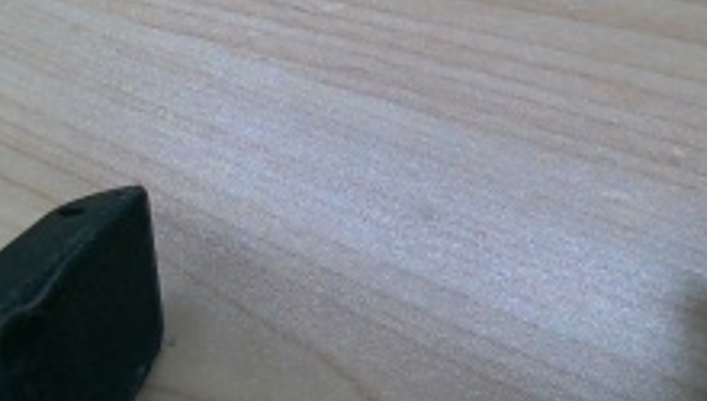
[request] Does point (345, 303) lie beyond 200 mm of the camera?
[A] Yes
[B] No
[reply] [B] No
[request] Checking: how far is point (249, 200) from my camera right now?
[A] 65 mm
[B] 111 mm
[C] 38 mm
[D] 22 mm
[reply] [B] 111 mm
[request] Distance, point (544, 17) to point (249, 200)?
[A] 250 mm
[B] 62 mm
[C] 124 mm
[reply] [B] 62 mm
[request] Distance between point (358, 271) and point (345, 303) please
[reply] 5 mm
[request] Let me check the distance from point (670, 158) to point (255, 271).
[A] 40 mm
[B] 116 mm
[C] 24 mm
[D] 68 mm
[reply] [D] 68 mm
